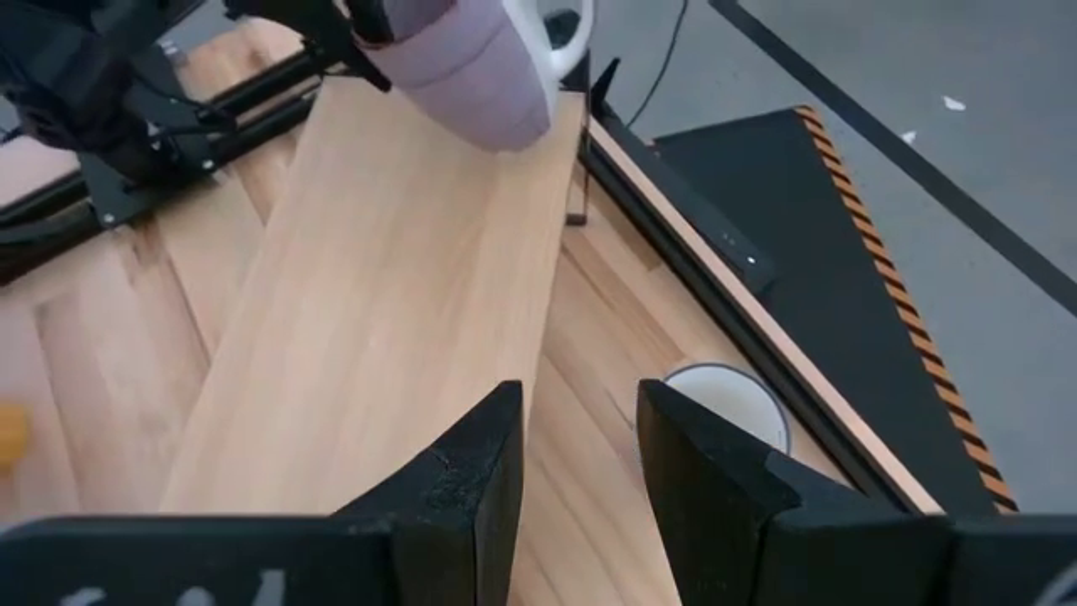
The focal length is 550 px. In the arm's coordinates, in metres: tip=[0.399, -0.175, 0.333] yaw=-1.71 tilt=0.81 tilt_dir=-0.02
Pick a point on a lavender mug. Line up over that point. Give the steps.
Lavender mug: pixel (480, 76)
Going straight down, the gripper lands at: (599, 520)
Error right in the image ≈ -0.048 m
Error up in the image ≈ 0.189 m
Image right, in the arm's axes = (cos(yaw), sin(yaw)) = (cos(-1.71), sin(-1.71)) = (-0.139, -0.990)
Image up, in the arm's axes = (-sin(yaw), cos(yaw)) = (0.990, -0.139)
Move = error right · image right + error up · image up = -0.048 · (-0.139, -0.990) + 0.189 · (0.990, -0.139) = (0.194, 0.021) m
Goal = tip + move = (0.399, -0.175) + (0.194, 0.021) = (0.593, -0.154) m
Distance to move = √(0.194² + 0.021²) = 0.195 m
Lined up already (within 0.02 m)? 0.195 ≥ 0.02, so no
